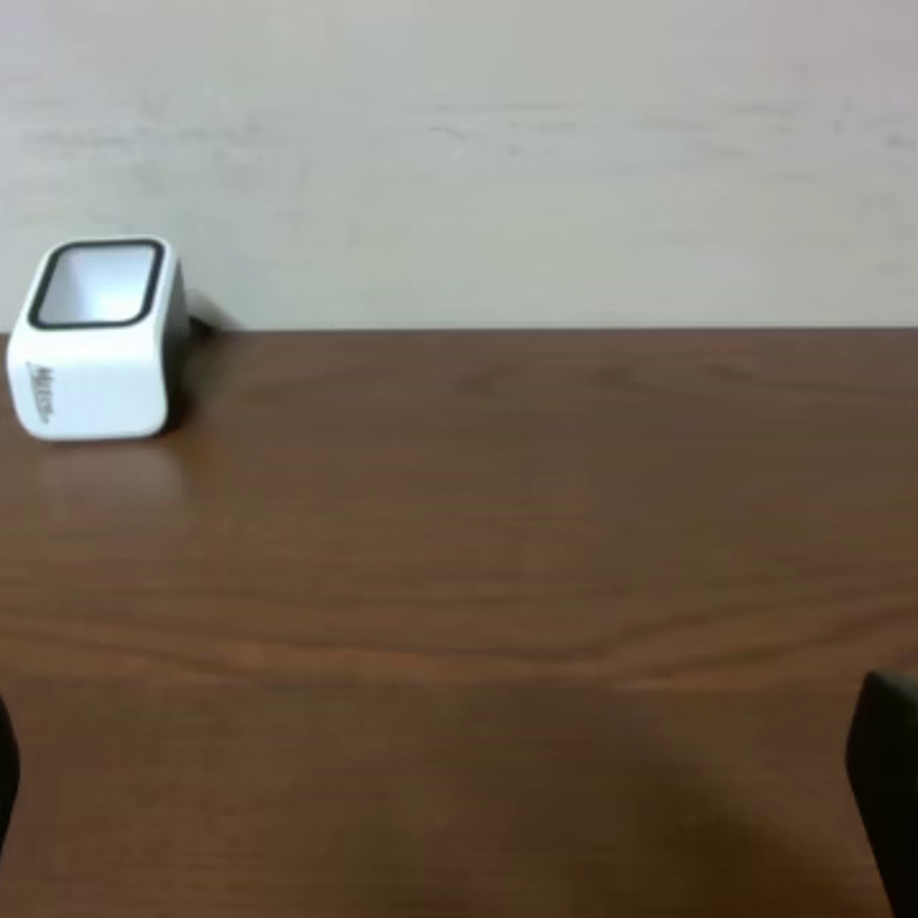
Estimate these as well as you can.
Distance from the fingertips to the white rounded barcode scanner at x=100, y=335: 40.5 centimetres.
